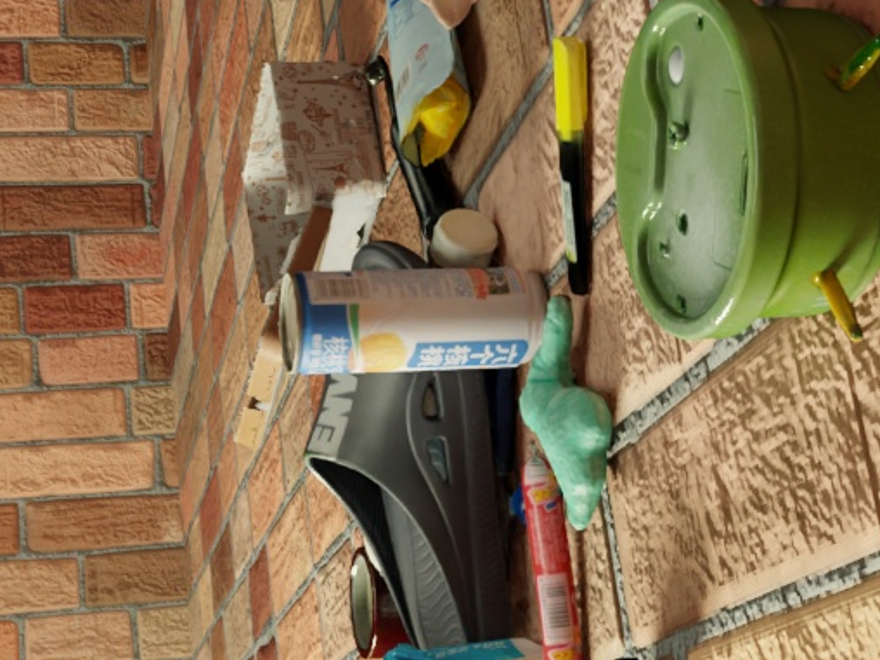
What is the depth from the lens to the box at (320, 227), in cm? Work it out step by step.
Edge pixels: (266, 63), (259, 443)
True size across the line of sight ≈ 29.2 cm
Size in pixels = √((266 - 259)² + (443 - 63)²) = 380 px
Focal length ≈ 1590 px
Depth = focal length · true size / size in pixels = 1590 · 29.2 / 380 = 122.2 cm
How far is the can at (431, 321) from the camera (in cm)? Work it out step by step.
Edge pixels: (280, 324), (545, 316)
True size across the line of sight ≈ 13.8 cm
Size in pixels = √((545 - 280)² + (324 - 316)²) = 265 px
Depth = focal length · true size / size in pixels = 1590 · 13.8 / 265 = 82.8 cm
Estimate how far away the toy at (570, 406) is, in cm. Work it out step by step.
Edge pixels: (553, 296), (579, 530)
True size across the line of sight ≈ 11.4 cm
Size in pixels = √((579 - 553)² + (530 - 296)²) = 235 px
Depth = focal length · true size / size in pixels = 1590 · 11.4 / 235 = 77.1 cm
